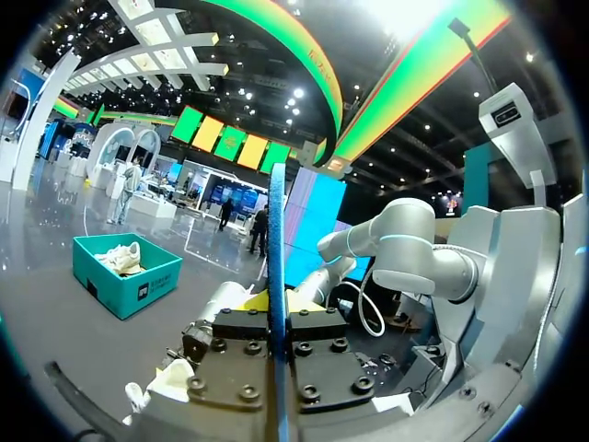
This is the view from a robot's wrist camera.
Q1. Need depth of the spot at 318,175 from the camera. In m, please. Answer in JSON.
A1. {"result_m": 2.33}

Q2. Need depth of the spot at 369,140 from the camera. In m, please. Answer in JSON.
A2. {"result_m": 4.37}

Q3. Need depth of the spot at 362,357 from the camera. In m, please. Answer in JSON.
A3. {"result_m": 1.66}

